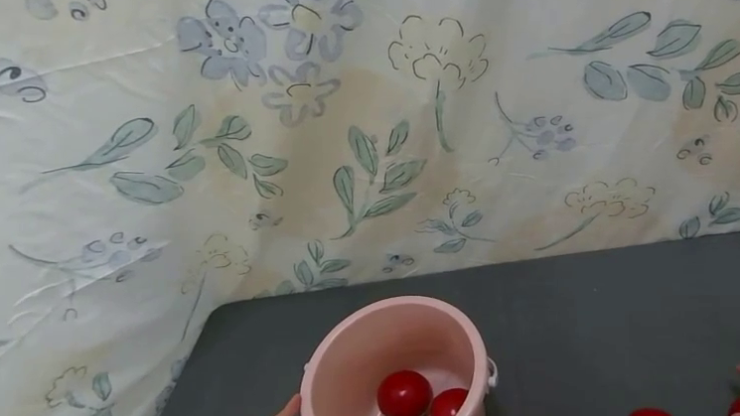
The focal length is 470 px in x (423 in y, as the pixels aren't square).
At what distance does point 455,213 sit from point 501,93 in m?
0.23

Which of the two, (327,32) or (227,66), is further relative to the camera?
(227,66)

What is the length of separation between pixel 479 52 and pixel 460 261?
405mm

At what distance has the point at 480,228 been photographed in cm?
70.6

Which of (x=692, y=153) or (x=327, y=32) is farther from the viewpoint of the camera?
(x=692, y=153)

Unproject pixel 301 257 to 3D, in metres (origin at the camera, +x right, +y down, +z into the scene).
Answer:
(-0.104, 0.085, 0.791)

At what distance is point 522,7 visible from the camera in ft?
1.50

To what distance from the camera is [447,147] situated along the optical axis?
590mm

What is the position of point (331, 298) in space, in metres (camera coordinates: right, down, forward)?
(-0.060, 0.171, 0.863)

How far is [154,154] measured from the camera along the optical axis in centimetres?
56.3

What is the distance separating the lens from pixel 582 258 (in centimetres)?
73.0

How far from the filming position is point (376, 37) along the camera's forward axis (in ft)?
1.64

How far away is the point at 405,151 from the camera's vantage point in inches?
23.05

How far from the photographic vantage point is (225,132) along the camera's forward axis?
2.013 feet

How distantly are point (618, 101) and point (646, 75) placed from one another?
4.7 centimetres

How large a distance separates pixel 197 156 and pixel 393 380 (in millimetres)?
396

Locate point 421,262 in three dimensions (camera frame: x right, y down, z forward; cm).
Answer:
(8.6, 9.8, 77.8)

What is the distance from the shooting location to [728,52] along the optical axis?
1.496ft

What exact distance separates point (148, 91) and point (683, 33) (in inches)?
22.64

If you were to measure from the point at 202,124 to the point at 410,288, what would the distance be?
0.42m
